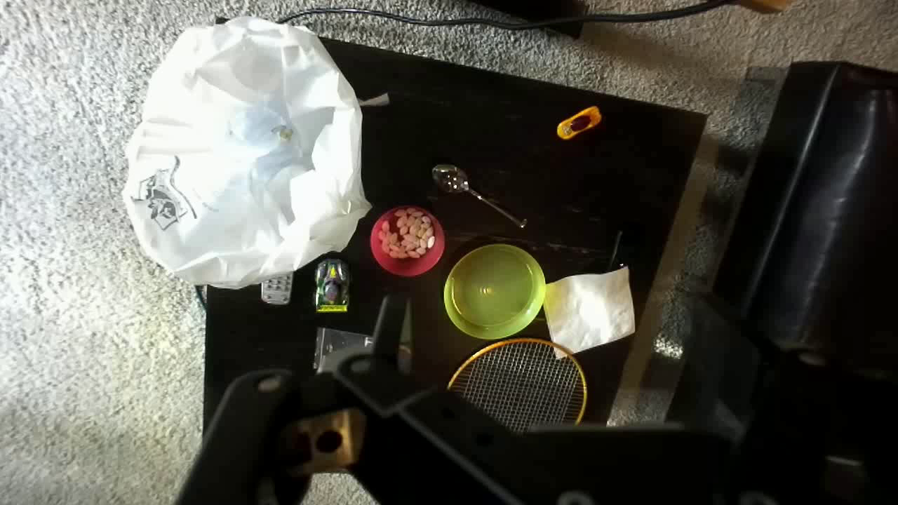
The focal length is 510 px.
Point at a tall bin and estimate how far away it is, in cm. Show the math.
Pixel: (245, 154)
Edges: (128, 163), (360, 141)
Span in the image = √((360 - 128)² + (163 - 141)²) = 233 px
True span ≈ 25.6 cm
Depth = focal length · true span / span in the image = 510 · 25.6 / 233 = 56.0 cm
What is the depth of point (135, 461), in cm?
148.1
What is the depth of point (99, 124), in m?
1.18
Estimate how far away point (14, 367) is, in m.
1.35
